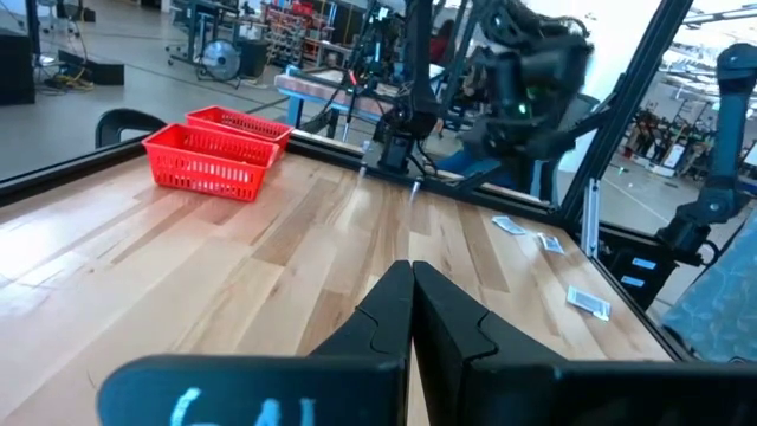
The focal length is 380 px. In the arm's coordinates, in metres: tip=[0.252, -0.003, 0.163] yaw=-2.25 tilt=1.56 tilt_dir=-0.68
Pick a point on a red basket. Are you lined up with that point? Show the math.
Red basket: pixel (208, 161)
Going straight down, the gripper lands: below the image
Gap right in the image ≈ -0.211 m
Gap up in the image ≈ 0.380 m
Image right, in the arm's axes = (cos(yaw), sin(yaw)) = (cos(-2.25), sin(-2.25)) = (-0.628, -0.778)
Image up, in the arm's axes = (-sin(yaw), cos(yaw)) = (0.778, -0.628)
Move = gap right * image right + gap up * image up = -0.211 * (-0.628, -0.778) + 0.380 * (0.778, -0.628) = (0.428, -0.074) m
Goal = tip + move = (0.252, -0.003) + (0.428, -0.074) = (0.680, -0.077) m
Length of the move = sqrt(0.428^2 + (-0.074)^2) = 0.434 m
Lined up (within 0.02 m)? 0.434 >= 0.02, so no
